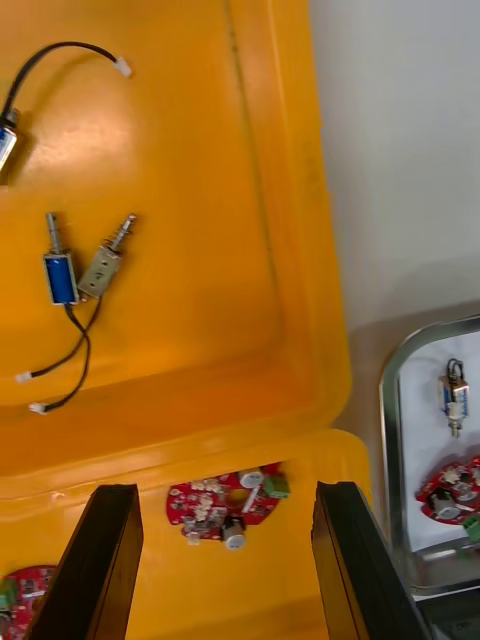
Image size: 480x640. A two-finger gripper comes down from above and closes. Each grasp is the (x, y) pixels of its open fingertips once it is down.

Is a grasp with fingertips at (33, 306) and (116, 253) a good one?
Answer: No

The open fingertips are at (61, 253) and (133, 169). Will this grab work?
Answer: No

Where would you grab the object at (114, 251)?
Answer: [[29, 244], [130, 285]]

